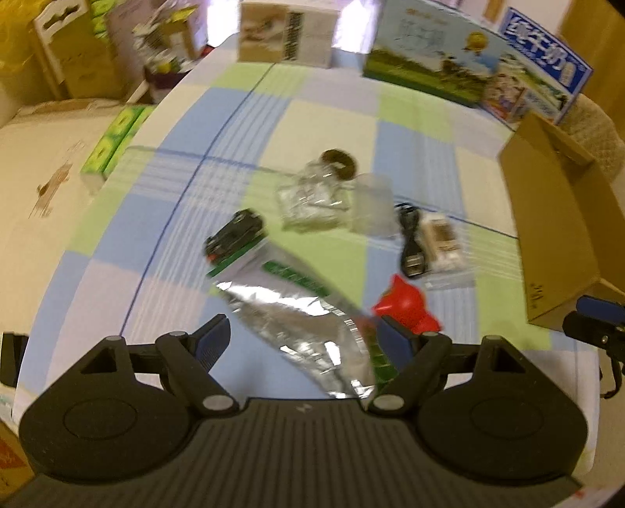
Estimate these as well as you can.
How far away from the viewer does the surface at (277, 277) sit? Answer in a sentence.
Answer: Relative to the camera, the surface at (277, 277) sits at a depth of 0.243 m.
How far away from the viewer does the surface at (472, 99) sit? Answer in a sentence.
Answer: Relative to the camera, the surface at (472, 99) sits at a depth of 0.508 m.
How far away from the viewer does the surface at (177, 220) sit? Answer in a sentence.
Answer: Relative to the camera, the surface at (177, 220) sits at a depth of 0.299 m.
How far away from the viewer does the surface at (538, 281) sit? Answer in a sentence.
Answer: Relative to the camera, the surface at (538, 281) sits at a depth of 0.289 m.
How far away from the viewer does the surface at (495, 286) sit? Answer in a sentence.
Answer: Relative to the camera, the surface at (495, 286) sits at a depth of 0.313 m.
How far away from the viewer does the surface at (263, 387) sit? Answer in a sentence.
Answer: Relative to the camera, the surface at (263, 387) sits at a depth of 0.229 m.
